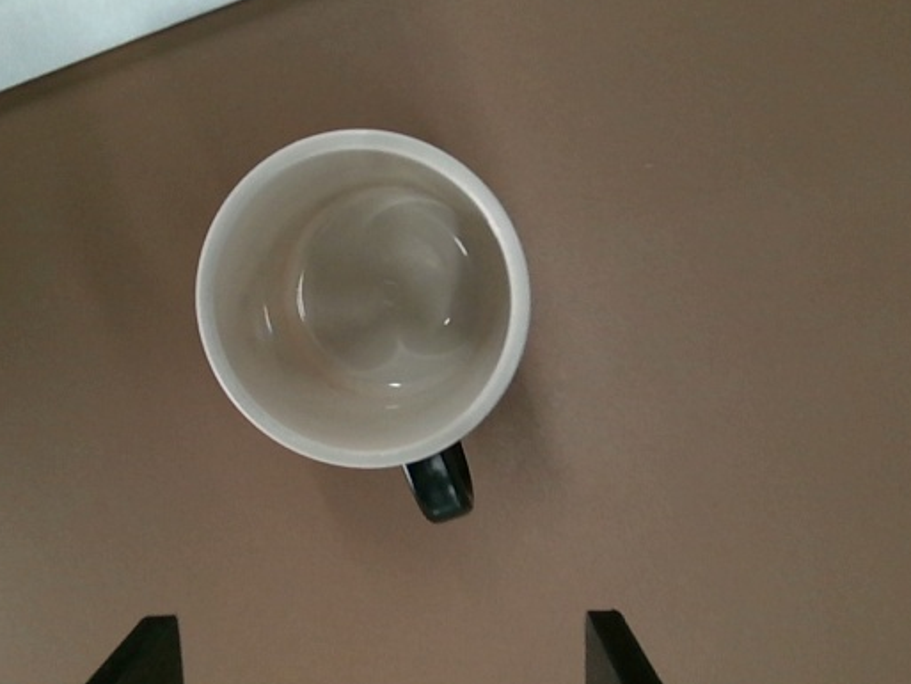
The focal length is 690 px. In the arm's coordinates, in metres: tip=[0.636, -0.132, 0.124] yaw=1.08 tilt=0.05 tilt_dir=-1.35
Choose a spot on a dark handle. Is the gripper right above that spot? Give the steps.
Dark handle: pixel (441, 484)
Spot straight below the gripper: (413, 469)
Offset right in the picture: about 0.013 m
Offset up in the picture: about 0.014 m (as if seen from straight overhead; perspective puts the point's pixel below the landing spot)
Picture right, in the arm's axes = (cos(yaw), sin(yaw)) = (cos(1.08), sin(1.08)) = (0.471, 0.882)
Picture up, in the arm's axes = (-sin(yaw), cos(yaw)) = (-0.882, 0.471)
Move = offset right * picture right + offset up * picture up = 0.013 * (0.471, 0.882) + 0.014 * (-0.882, 0.471) = (-0.006, 0.018) m
New position = tip + move = (0.636, -0.132) + (-0.006, 0.018) = (0.630, -0.114) m
Distance to move = sqrt((-0.006)^2 + 0.018^2) = 0.019 m
Lined up (within 0.02 m)? 0.019 < 0.02, so yes
